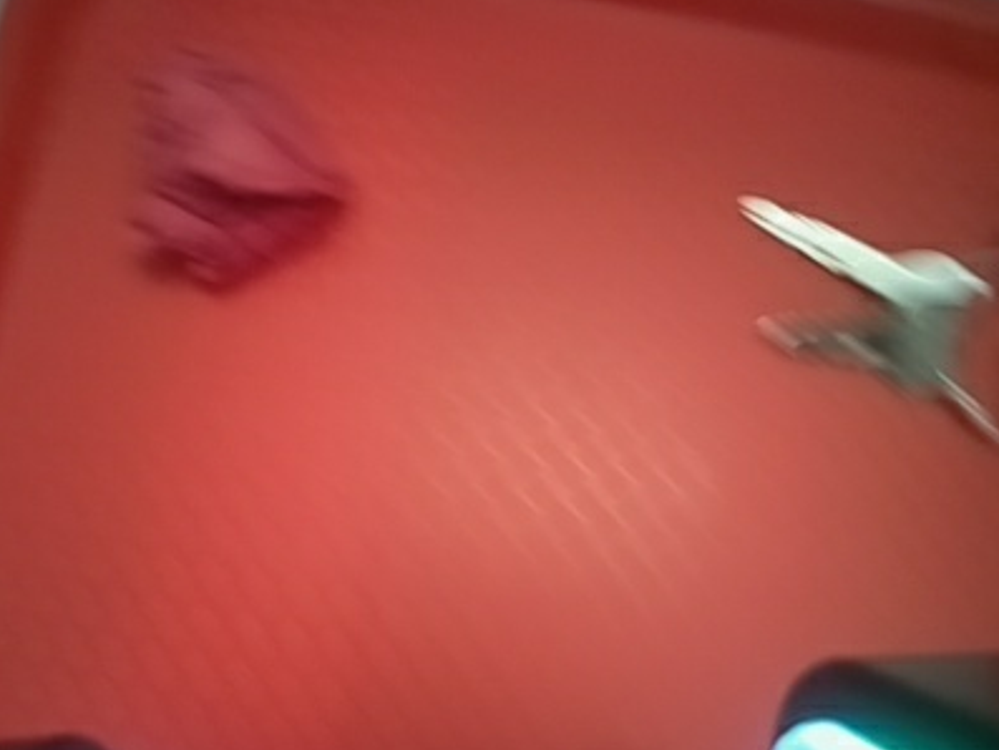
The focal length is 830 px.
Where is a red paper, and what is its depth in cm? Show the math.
Pixel: (227, 174)
Edges: (137, 228), (292, 111)
Apparent size = sqrt((292 - 137)^2 + (228 - 111)^2) = 194 px
True size: about 5.3 cm
Distance from the camera = focal length * true size / apparent size = 830 * 5.3 / 194 = 22.7 cm
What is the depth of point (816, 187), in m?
0.229
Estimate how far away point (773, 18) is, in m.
0.232
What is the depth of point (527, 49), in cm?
23.3
